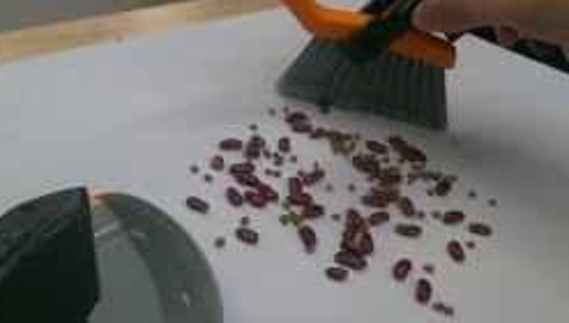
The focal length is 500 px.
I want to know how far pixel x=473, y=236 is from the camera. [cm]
31.0
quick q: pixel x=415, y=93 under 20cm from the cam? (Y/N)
N
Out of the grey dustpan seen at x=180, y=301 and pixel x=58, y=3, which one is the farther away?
pixel x=58, y=3
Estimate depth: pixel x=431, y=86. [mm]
464
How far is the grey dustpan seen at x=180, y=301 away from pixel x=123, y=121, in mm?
174
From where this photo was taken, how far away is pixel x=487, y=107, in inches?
18.5
